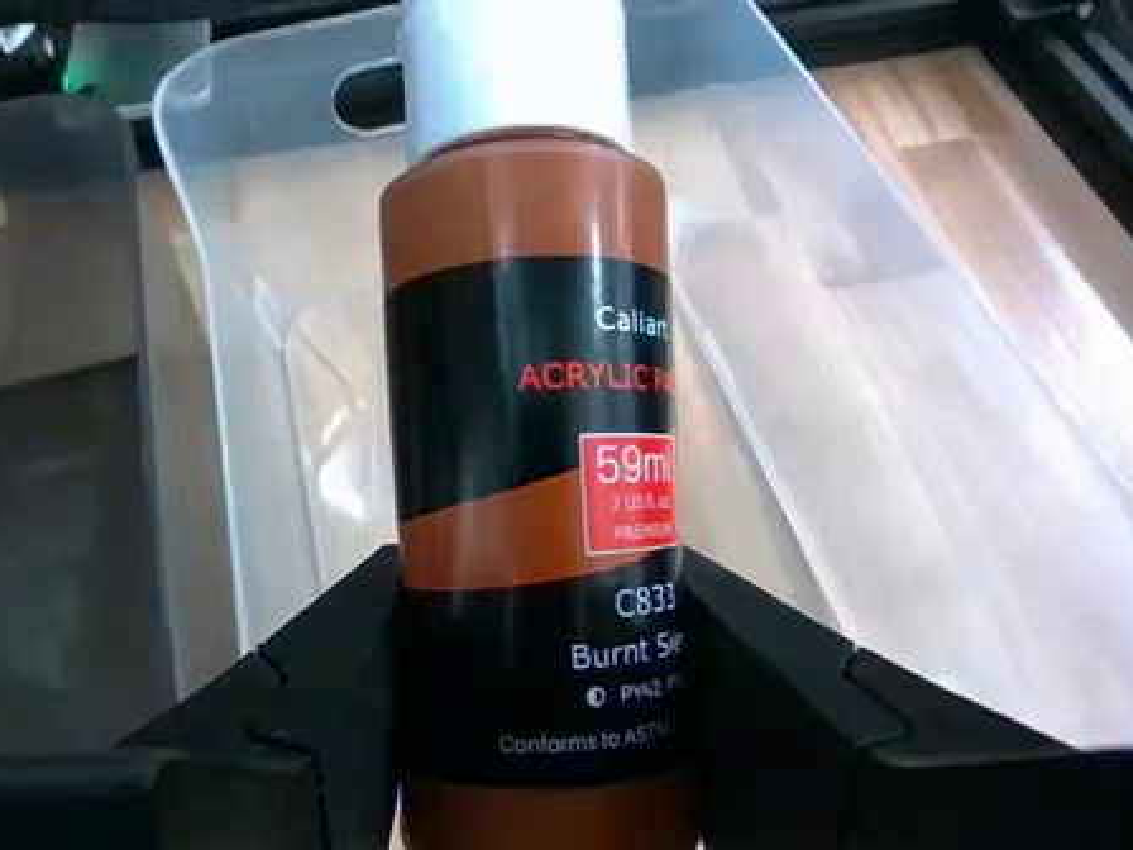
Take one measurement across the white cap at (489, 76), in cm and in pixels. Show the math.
Physical size ≈ 2.5 cm
Edges: (406, 81), (626, 70)
Size in pixels = sqrt((626 - 406)^2 + (81 - 70)^2) = 220 px
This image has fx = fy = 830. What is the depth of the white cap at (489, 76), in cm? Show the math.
Distance from the camera = focal length * physical size / size in pixels = 830 * 2.5 / 220 = 9.4 cm
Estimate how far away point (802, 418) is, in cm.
22.2
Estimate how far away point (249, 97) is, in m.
0.289
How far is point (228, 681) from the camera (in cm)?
6.9
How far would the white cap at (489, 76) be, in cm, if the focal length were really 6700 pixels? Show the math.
Distance from the camera = focal length * physical size / size in pixels = 6700 * 2.5 / 220 = 76.1 cm
